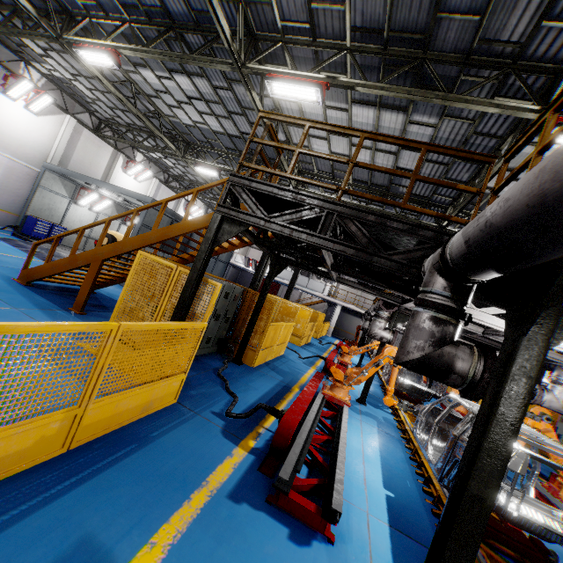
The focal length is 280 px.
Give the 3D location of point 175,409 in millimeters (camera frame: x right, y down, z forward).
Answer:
(-1799, 2172, 4777)

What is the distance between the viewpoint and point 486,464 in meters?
1.93

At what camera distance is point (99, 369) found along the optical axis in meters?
3.13

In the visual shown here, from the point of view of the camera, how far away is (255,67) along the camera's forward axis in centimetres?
795

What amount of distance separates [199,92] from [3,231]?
13.8m

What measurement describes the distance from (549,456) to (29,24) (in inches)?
924

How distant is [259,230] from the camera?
7.00 metres

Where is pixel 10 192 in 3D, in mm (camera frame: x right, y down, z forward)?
(-15847, -5214, 16438)

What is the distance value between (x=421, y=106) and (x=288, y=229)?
6.99m

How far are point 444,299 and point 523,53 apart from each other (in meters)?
6.93

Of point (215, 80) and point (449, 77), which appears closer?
point (449, 77)

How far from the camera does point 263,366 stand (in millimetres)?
9445

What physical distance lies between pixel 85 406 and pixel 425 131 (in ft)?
36.8

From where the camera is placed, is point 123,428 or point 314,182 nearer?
point 123,428

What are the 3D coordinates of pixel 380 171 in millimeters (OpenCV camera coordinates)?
(1607, -1792, 4570)

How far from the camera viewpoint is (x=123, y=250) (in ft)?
24.5

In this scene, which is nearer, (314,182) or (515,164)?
(314,182)

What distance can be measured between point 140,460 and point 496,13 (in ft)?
32.0

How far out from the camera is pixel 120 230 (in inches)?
857

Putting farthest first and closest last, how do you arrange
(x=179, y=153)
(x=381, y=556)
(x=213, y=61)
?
(x=179, y=153) → (x=213, y=61) → (x=381, y=556)

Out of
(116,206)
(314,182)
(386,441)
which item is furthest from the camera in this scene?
(116,206)

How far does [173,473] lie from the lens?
3383 mm

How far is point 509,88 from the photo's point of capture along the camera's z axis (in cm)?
687
